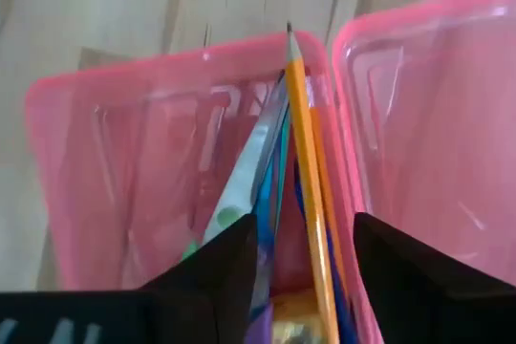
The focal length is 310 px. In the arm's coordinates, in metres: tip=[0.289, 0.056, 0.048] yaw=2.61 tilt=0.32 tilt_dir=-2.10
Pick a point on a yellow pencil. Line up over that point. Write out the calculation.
Yellow pencil: pixel (294, 71)
Spot straight below the gripper: (310, 225)
Gap right in the picture ≈ -0.006 m
Gap up in the picture ≈ 0.053 m
Picture right, in the arm's axes = (cos(yaw), sin(yaw)) = (cos(2.61), sin(2.61)) = (-0.862, 0.507)
Picture up, in the arm's axes = (-sin(yaw), cos(yaw)) = (-0.507, -0.862)
Move = gap right × picture right + gap up × picture up = -0.006 × (-0.862, 0.507) + 0.053 × (-0.507, -0.862) = (-0.022, -0.049) m
New position = tip + move = (0.289, 0.056) + (-0.022, -0.049) = (0.267, 0.007) m
Length of the move = √((-0.022)² + (-0.049)²) = 0.054 m
Lined up before moving (within 0.02 m)? 0.054 ≥ 0.02, so no
